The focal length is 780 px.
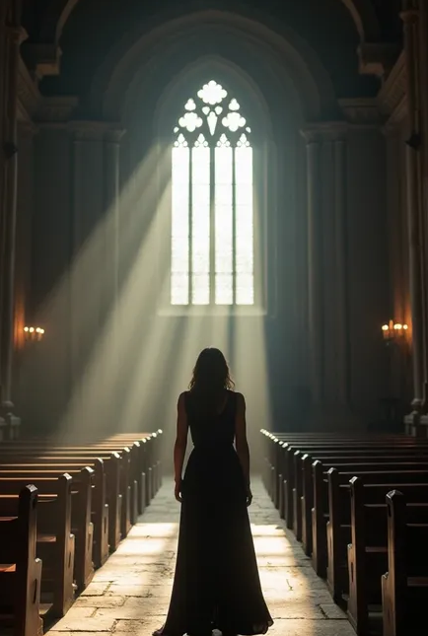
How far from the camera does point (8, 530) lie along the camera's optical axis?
14.3 ft

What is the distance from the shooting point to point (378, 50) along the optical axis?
1598 centimetres

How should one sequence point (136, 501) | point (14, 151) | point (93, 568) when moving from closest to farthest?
point (93, 568), point (136, 501), point (14, 151)

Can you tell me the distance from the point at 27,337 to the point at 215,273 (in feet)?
15.7

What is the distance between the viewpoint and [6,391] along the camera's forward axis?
13.3 meters

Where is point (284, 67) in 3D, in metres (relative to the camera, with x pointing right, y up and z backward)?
(1.62, 5.75, -17.95)

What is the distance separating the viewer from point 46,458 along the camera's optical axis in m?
7.72

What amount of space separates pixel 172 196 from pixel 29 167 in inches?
140

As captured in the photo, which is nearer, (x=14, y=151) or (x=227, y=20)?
(x=14, y=151)

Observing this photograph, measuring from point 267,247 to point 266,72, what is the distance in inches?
162

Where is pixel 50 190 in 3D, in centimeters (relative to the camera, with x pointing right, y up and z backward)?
(-358, 279, -1713)

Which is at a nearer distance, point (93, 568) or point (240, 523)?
point (240, 523)

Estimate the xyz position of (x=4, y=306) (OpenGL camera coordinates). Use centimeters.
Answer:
(-361, 20, -1340)

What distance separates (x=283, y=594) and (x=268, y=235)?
43.5 feet

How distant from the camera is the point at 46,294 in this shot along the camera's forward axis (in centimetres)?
1680

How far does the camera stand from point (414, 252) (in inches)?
529

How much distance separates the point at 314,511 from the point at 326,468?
381 mm

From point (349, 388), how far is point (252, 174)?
230 inches

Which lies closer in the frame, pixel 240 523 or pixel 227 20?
pixel 240 523

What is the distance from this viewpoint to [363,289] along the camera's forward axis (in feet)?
55.2

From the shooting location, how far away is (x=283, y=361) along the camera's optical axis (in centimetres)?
1723

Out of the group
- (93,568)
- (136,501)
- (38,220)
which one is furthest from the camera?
(38,220)

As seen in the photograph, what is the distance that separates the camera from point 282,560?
273 inches
